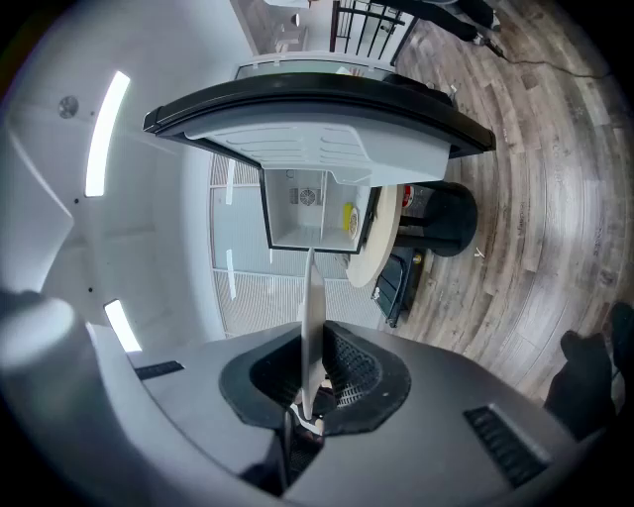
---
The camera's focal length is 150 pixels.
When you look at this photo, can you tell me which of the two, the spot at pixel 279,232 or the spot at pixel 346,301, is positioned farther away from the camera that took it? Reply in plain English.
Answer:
Of the spot at pixel 279,232 and the spot at pixel 346,301, the one farther from the camera is the spot at pixel 346,301.
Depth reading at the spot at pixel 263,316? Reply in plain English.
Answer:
In this image, the depth of the spot at pixel 263,316 is roughly 1.97 meters.
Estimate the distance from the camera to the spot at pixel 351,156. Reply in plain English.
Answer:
In camera coordinates, the spot at pixel 351,156 has a depth of 0.32 meters.
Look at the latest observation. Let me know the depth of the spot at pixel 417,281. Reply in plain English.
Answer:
The spot at pixel 417,281 is at a depth of 1.22 meters.
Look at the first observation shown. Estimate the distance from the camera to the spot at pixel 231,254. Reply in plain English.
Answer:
The spot at pixel 231,254 has a depth from the camera of 1.75 meters.
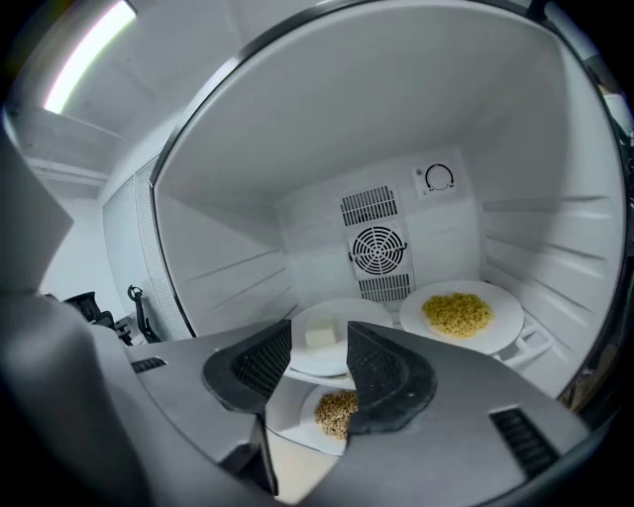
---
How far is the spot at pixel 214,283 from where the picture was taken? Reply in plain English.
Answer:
The estimated depth of the spot at pixel 214,283 from the camera is 0.15 meters.
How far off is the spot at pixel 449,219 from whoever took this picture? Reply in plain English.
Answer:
The distance between the lens and the spot at pixel 449,219 is 0.18 meters.
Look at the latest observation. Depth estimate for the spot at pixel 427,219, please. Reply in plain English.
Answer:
The depth of the spot at pixel 427,219 is 0.19 meters.
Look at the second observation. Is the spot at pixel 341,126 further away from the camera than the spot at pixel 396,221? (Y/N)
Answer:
N
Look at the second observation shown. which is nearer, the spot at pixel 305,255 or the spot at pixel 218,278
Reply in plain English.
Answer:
For the spot at pixel 305,255 versus the spot at pixel 218,278, closer to the camera is the spot at pixel 218,278.
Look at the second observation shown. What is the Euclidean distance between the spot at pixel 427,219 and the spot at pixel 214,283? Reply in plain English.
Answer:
The direct distance between the spot at pixel 427,219 and the spot at pixel 214,283 works out to 0.30 meters.
